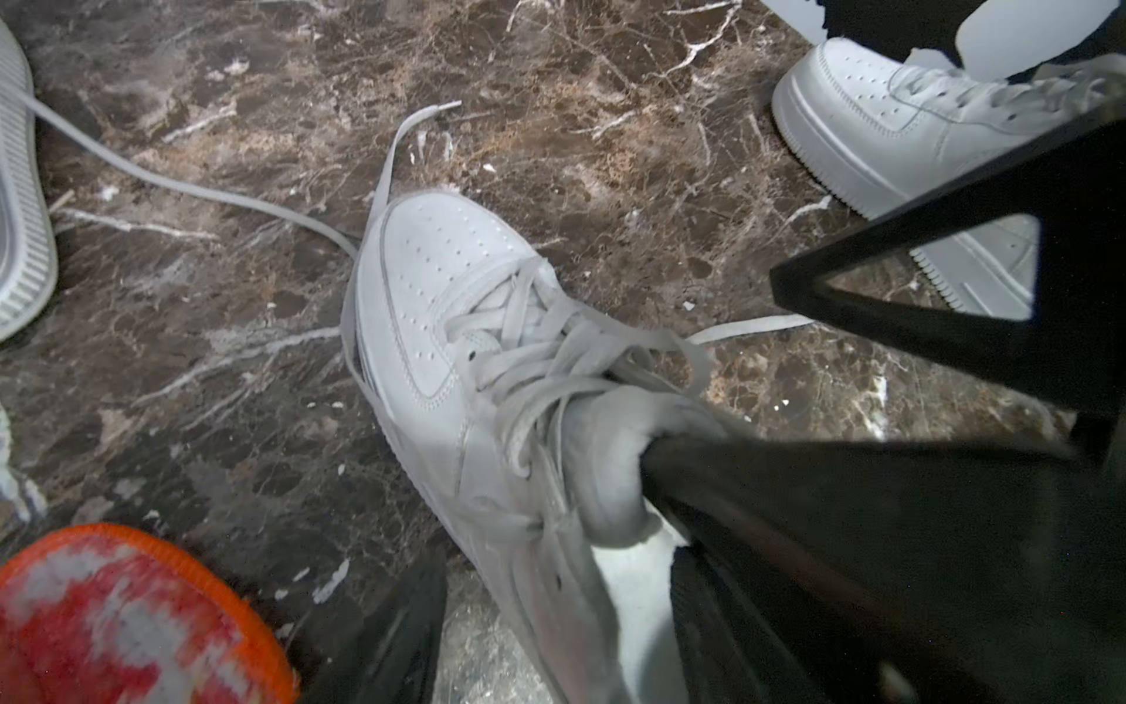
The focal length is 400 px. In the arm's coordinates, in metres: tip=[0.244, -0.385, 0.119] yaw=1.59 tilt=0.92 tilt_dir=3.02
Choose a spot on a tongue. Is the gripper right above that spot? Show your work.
Tongue: at (610, 463)
Going straight down, the gripper lands at: (514, 552)
Gap right in the image ≈ 0.010 m
Gap up in the image ≈ 0.020 m
Image right, in the arm's axes = (cos(yaw), sin(yaw)) = (cos(1.59), sin(1.59)) = (-0.019, 1.000)
Image up, in the arm's axes = (-sin(yaw), cos(yaw)) = (-1.000, -0.019)
Move = gap right × image right + gap up × image up = 0.010 × (-0.019, 1.000) + 0.020 × (-1.000, -0.019) = (-0.020, 0.010) m
New position = tip + move = (0.244, -0.385) + (-0.020, 0.010) = (0.224, -0.375) m
Distance to move = √((-0.020)² + 0.010²) = 0.022 m
Lined up (within 0.02 m)? 0.022 ≥ 0.02, so no
